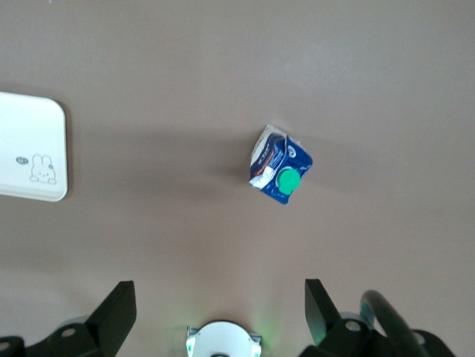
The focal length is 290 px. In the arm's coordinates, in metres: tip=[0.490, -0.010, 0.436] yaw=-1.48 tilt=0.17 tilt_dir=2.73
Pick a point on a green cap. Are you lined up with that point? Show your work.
Green cap: at (289, 176)
Going straight down, the gripper lands at: (249, 151)
Error right in the picture ≈ 0.062 m
Error up in the picture ≈ 0.001 m
Picture right, in the arm's axes = (cos(yaw), sin(yaw)) = (cos(-1.48), sin(-1.48)) = (0.091, -0.996)
Picture up, in the arm's axes = (-sin(yaw), cos(yaw)) = (0.996, 0.091)
Move = error right × picture right + error up × picture up = 0.062 × (0.091, -0.996) + 0.001 × (0.996, 0.091) = (0.007, -0.062) m
Goal = tip + move = (0.490, -0.010) + (0.007, -0.062) = (0.497, -0.072) m
Length of the move = √(0.007² + (-0.062)²) = 0.062 m
Lined up (within 0.02 m)? 0.062 ≥ 0.02, so no
